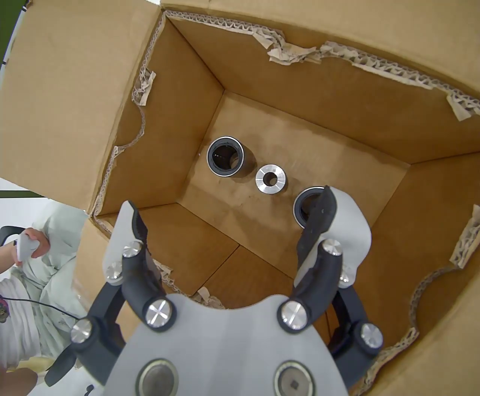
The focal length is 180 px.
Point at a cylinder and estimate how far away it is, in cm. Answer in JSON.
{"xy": [229, 158], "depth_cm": 27.8}
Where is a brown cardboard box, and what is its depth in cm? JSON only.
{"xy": [375, 129], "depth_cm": 17.7}
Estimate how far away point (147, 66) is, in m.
0.167
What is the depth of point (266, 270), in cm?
26.1
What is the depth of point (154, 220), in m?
0.250
